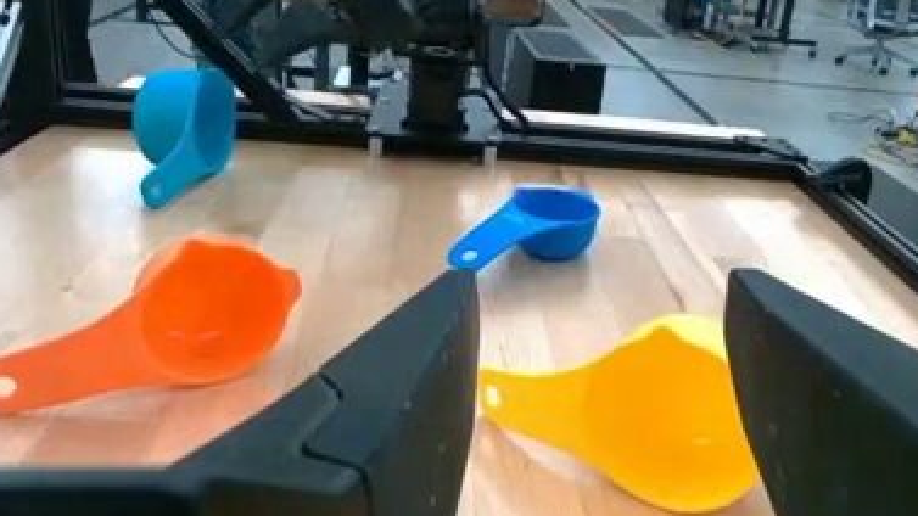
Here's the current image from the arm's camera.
<question>If a bug swapped left and right in a detector, which object would it wrongly call the right one, the yellow cup @ (636, 412) or the handle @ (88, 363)?</question>
<answer>the handle</answer>
<question>Which horizontal direction in the camera image points from the yellow cup @ (636, 412) toward the handle: left or right?</question>
<answer>left</answer>
<question>If someone blew on the orange measuring cup @ (198, 322) from the side facing the middle of the photo, which way would it drift in the image, right or left?</question>
<answer>left</answer>
<question>Trimming the image from the bottom edge upward, which of the orange measuring cup @ (198, 322) or the yellow cup @ (636, 412) stays visible longer?</question>
<answer>the orange measuring cup</answer>
